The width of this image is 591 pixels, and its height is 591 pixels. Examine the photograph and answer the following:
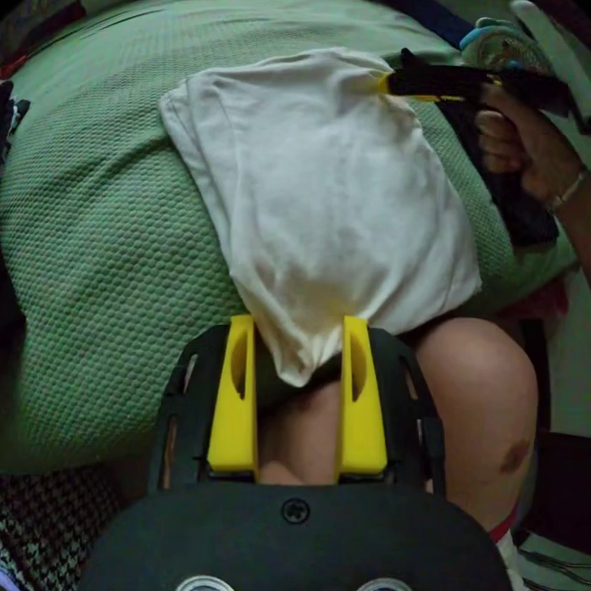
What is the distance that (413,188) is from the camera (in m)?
0.248

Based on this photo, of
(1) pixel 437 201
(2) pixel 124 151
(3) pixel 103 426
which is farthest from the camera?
(1) pixel 437 201

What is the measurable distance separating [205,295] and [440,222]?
277 millimetres

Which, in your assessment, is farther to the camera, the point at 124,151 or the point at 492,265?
the point at 492,265

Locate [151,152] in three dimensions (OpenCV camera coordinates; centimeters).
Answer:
(-15.8, -16.5, 21.4)

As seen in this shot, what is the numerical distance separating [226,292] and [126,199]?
148 millimetres

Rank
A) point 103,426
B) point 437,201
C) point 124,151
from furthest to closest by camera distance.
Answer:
point 437,201 → point 124,151 → point 103,426

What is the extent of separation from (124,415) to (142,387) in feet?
0.136

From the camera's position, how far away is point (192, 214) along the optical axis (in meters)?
0.211

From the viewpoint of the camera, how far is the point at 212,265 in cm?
20.8

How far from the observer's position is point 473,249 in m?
0.274

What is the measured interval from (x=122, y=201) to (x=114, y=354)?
0.152m

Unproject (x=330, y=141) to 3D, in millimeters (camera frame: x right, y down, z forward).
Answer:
(36, -167, 229)

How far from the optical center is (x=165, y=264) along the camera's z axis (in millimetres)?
200

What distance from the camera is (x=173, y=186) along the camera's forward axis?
21.2cm

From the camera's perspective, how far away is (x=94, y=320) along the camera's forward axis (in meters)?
0.179

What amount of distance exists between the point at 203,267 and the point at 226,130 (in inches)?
5.80

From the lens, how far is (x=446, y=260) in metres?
0.242

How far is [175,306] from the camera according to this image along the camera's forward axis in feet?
0.649

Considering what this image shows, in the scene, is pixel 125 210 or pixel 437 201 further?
pixel 437 201

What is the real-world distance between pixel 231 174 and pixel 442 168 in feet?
0.912

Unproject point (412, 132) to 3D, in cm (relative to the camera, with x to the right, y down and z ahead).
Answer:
(15.7, -23.2, 26.9)
